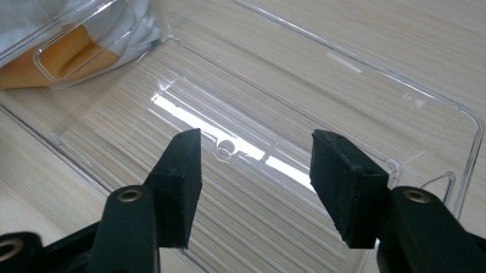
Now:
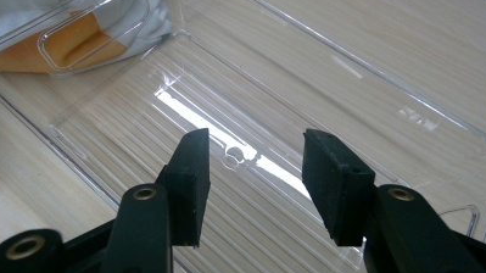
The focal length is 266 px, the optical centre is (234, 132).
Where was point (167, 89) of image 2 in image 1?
[163, 94]
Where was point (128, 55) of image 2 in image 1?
[121, 63]
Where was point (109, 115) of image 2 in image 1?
[106, 120]
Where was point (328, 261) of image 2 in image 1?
[323, 241]
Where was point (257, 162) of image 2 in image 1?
[248, 153]
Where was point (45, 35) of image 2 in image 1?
[40, 50]
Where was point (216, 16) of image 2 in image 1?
[202, 19]
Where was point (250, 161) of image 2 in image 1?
[242, 152]
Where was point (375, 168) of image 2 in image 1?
[366, 151]
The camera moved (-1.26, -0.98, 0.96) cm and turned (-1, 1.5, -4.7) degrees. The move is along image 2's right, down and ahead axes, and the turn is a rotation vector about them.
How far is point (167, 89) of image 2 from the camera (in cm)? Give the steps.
Same point in image 1: (163, 94)
Lens distortion: small
With the camera's turn undone = (163, 94) rotated by (1, -1.5, 4.7) degrees = (159, 83)
Disparity in x = 159 - 167 = -8 px, too small to triangulate
Estimated depth: about 23.3 cm
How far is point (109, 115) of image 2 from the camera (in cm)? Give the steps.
Same point in image 1: (106, 120)
Lens distortion: small
With the camera's turn undone = (106, 120) rotated by (1, -1.5, 4.7) degrees = (99, 104)
Disparity in y = 104 - 115 = -11 px
Pixels from centre = 104 - 132 = -28 px
Depth = (focal length * move down - pixels from centre * move ahead) / disparity = (266 * (-0.98) - (-28) * 0.96) / (-11) = (-260.68 - (-26.88)) / (-11) = -233.8 / (-11) = 21.3 cm
